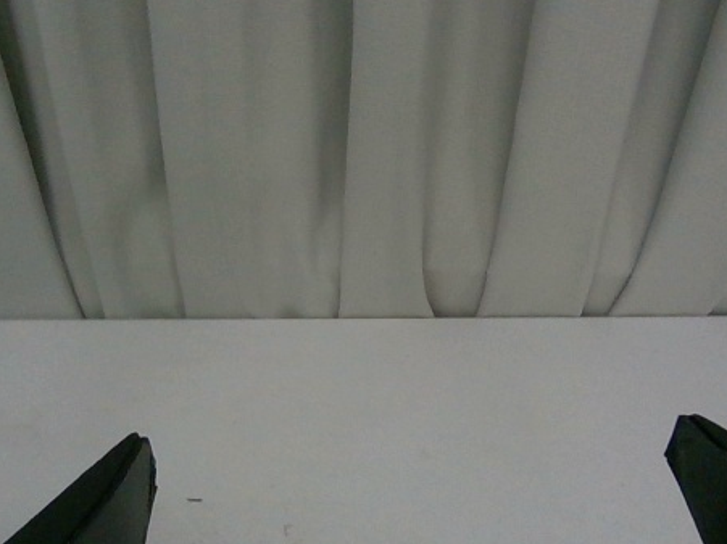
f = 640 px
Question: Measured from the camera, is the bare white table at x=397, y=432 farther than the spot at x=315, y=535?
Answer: Yes.

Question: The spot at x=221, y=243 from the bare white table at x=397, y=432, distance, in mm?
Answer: Roughly 213 mm.

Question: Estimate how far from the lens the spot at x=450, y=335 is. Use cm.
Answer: Roughly 57.1 cm.

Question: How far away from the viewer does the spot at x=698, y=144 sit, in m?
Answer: Roughly 0.499 m.

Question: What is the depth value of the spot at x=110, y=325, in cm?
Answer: Roughly 57.0 cm.

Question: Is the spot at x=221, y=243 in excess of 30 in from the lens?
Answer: No.

